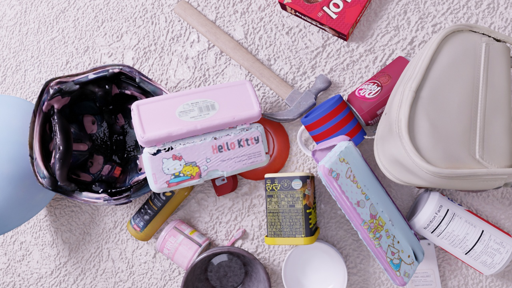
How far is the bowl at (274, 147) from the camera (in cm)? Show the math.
Endpoints: (276, 121), (255, 180)
Real size: about 11.0 cm
Size in pixels = sqrt((276 - 255)^2 + (180 - 121)^2) = 63 px
Focal length: about 370 px
Depth = focal length * real size / size in pixels = 370 * 11.0 / 63 = 64.6 cm
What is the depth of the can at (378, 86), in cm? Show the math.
Endpoints: (350, 107), (409, 60)
Real size: about 12.0 cm
Size in pixels = sqrt((409 - 350)^2 + (107 - 60)^2) = 75 px
Depth = focal length * real size / size in pixels = 370 * 12.0 / 75 = 59.2 cm
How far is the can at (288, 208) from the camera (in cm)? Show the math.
Endpoints: (292, 172), (292, 245)
Real size: about 11.4 cm
Size in pixels = 245 - 172 = 73 px
Depth = focal length * real size / size in pixels = 370 * 11.4 / 73 = 57.8 cm
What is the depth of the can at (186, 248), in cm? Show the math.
Endpoints: (166, 226), (203, 252)
Real size: about 8.1 cm
Size in pixels = sqrt((203 - 166)^2 + (252 - 226)^2) = 45 px
Depth = focal length * real size / size in pixels = 370 * 8.1 / 45 = 66.6 cm
